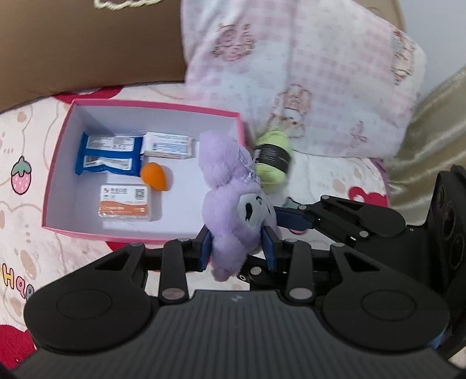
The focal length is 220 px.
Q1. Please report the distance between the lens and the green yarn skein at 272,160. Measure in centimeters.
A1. approx. 39.0 cm

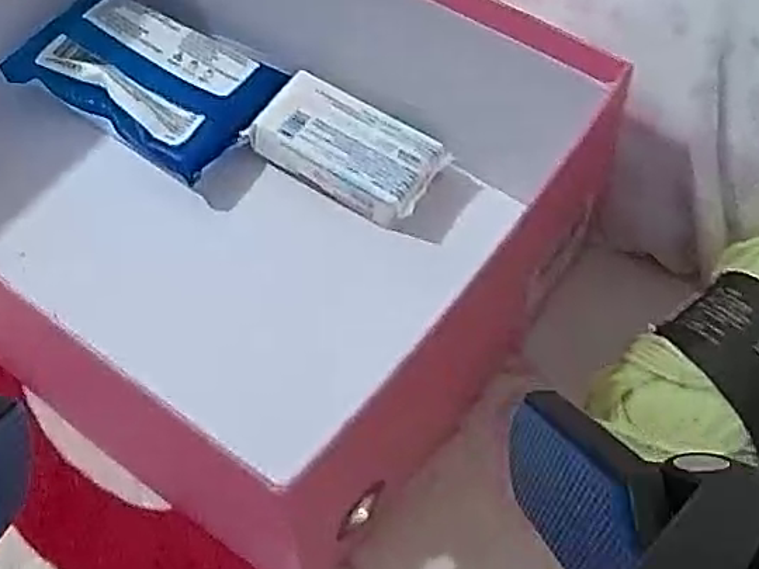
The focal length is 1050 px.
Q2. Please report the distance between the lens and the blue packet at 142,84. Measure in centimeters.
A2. approx. 50.0 cm

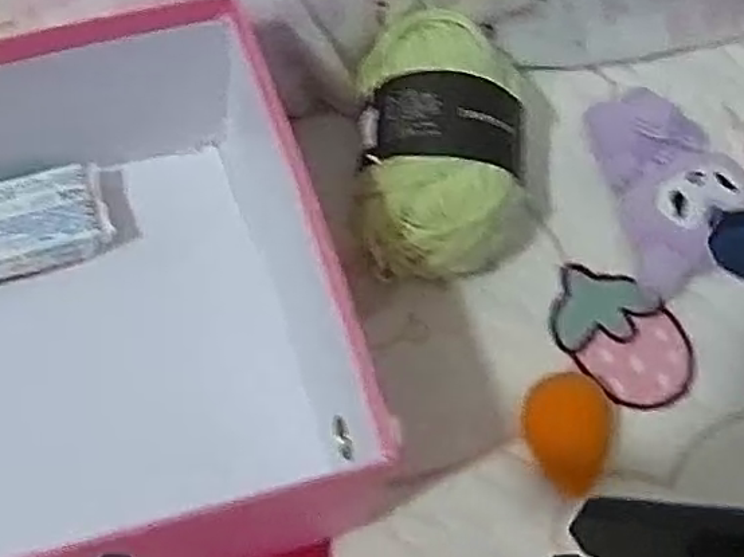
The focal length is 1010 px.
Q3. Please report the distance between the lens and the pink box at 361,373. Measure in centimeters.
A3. approx. 33.5 cm

